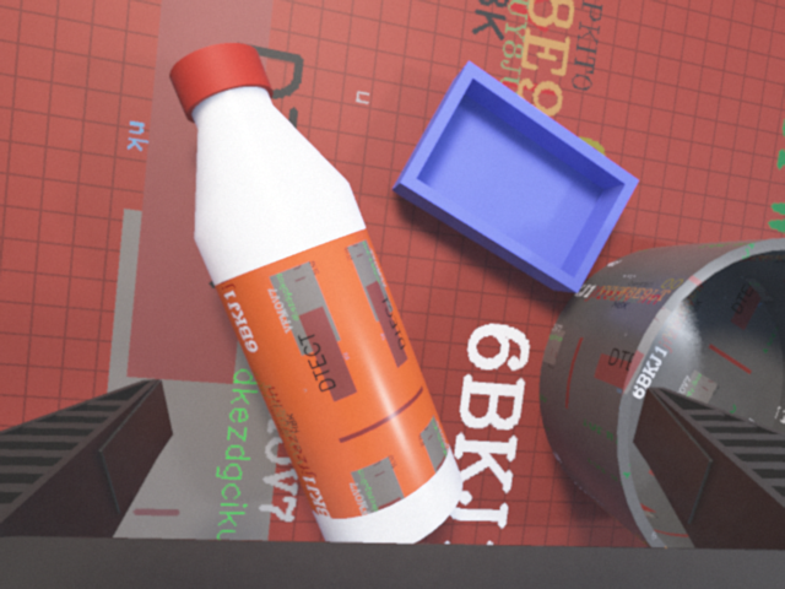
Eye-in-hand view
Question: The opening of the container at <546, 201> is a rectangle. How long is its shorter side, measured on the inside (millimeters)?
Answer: Approximately 45 mm.

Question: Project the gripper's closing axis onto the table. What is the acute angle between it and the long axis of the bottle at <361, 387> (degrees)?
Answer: Approximately 68 deg.

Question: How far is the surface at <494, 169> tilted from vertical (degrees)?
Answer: Approximately 90 deg.

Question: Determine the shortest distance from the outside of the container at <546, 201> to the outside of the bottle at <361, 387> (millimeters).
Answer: Approximately 21 mm.

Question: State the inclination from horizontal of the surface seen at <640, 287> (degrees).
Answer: Approximately 89 deg.

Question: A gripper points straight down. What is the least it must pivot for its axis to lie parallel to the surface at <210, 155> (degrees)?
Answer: Approximately 46 deg.

